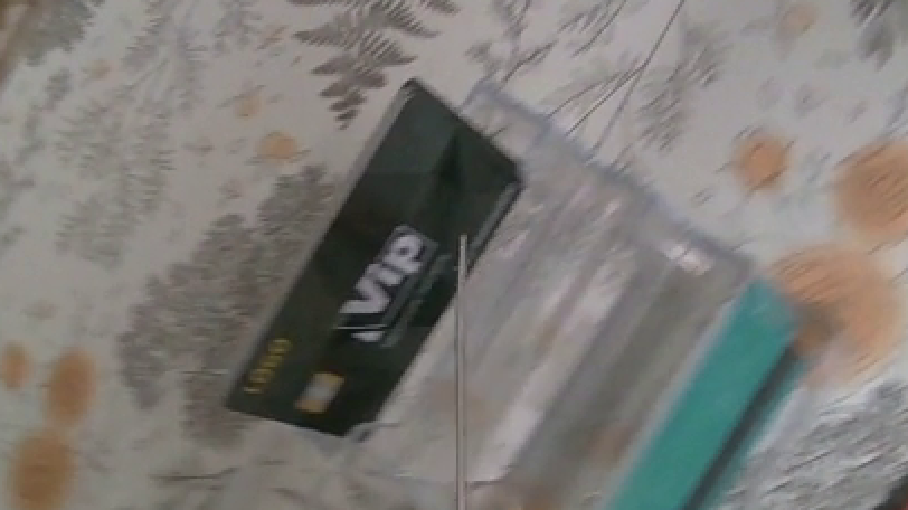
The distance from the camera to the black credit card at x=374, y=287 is 8.5 in.
